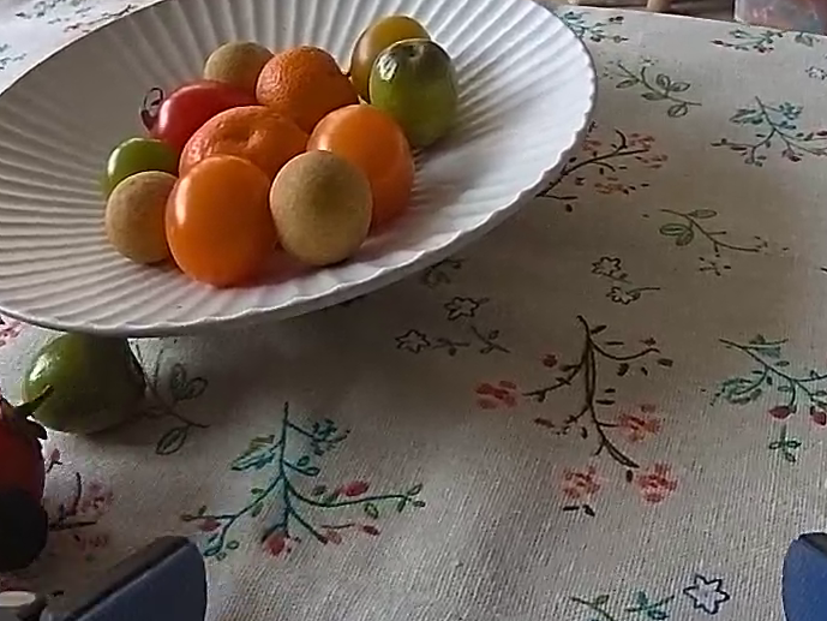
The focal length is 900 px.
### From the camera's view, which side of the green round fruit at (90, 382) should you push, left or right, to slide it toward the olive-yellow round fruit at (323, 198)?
left

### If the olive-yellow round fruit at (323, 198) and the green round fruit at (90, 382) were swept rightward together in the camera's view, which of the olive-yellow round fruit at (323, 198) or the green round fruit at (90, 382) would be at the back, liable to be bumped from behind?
the green round fruit

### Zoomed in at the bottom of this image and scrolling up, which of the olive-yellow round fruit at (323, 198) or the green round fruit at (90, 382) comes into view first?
the green round fruit

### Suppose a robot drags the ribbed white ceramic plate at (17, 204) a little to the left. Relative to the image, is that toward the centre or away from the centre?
away from the centre

